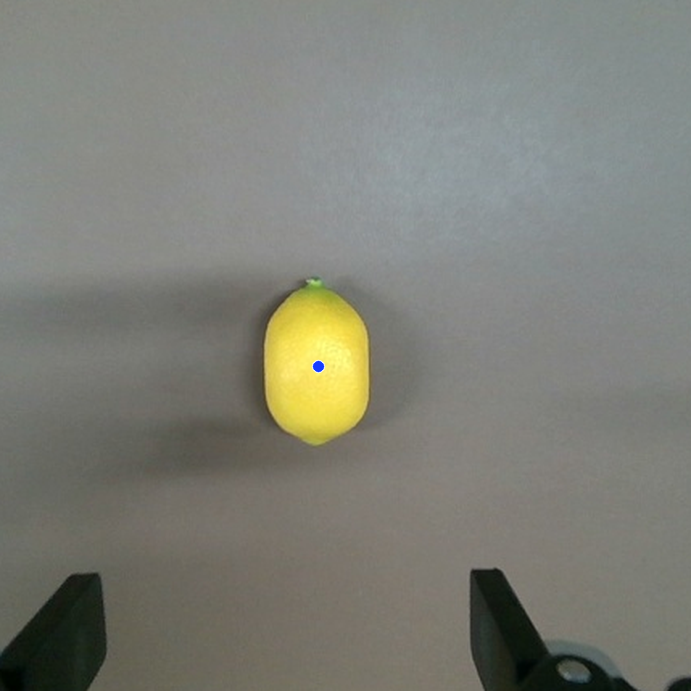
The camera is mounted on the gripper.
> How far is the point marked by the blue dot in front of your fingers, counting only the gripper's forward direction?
~16.9 centimeters
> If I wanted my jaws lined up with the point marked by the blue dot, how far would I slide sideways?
0.6 centimeters to the right
